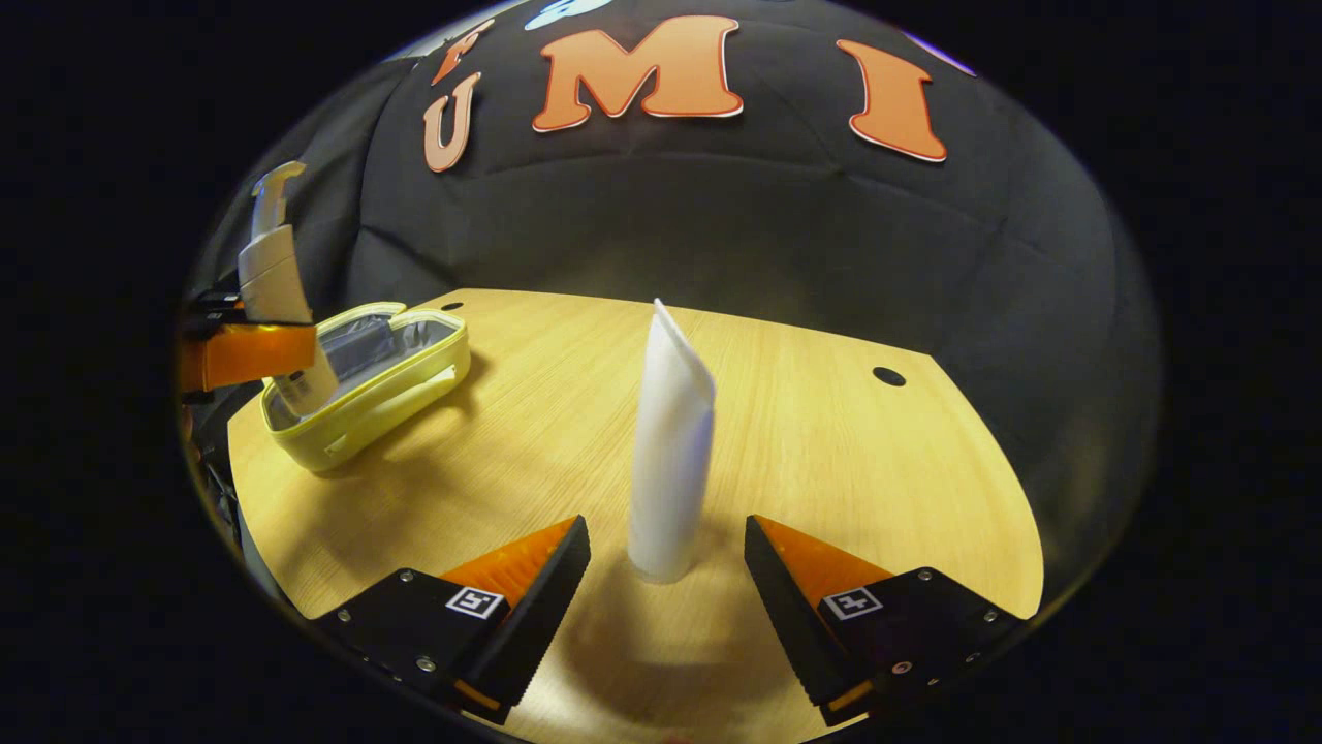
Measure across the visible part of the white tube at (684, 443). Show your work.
True size ≈ 2.8 cm
Edges: (635, 438), (711, 446)
Size in pixels = √((711 - 635)² + (446 - 438)²) = 76 px
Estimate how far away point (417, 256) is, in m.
0.586
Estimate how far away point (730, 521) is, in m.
0.198
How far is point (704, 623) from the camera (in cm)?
13.1
